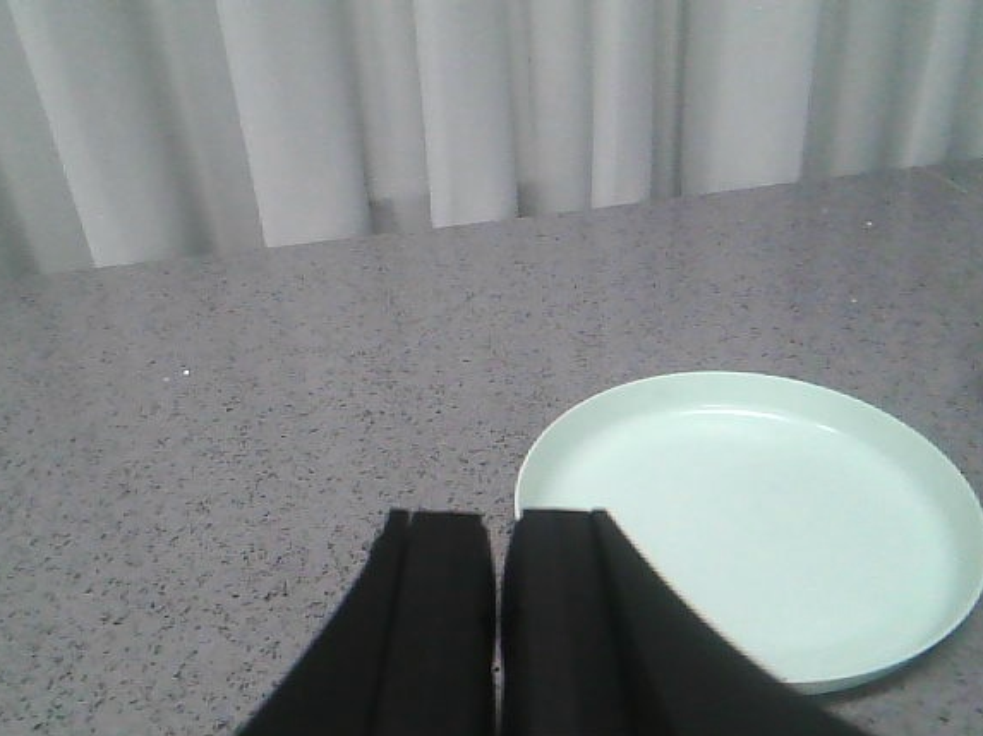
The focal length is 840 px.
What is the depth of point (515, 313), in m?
0.539
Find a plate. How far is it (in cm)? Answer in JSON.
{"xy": [822, 536], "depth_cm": 34.6}
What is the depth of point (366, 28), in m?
0.614
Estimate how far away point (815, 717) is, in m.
0.069
